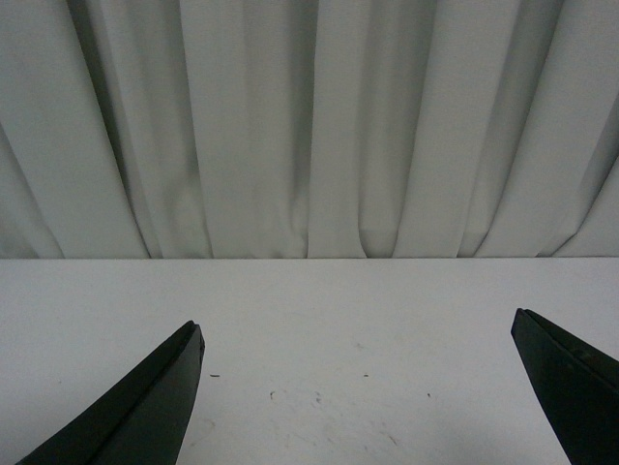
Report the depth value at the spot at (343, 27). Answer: Roughly 398 mm.
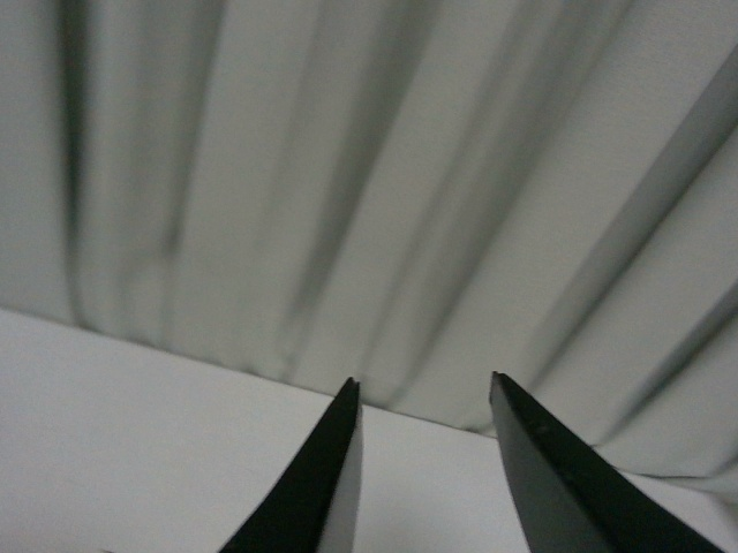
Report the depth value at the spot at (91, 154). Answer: Roughly 398 mm.
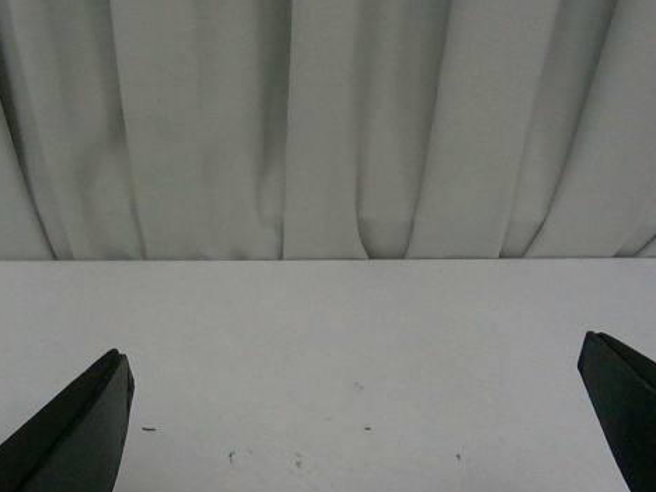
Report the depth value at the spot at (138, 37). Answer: Roughly 433 mm.
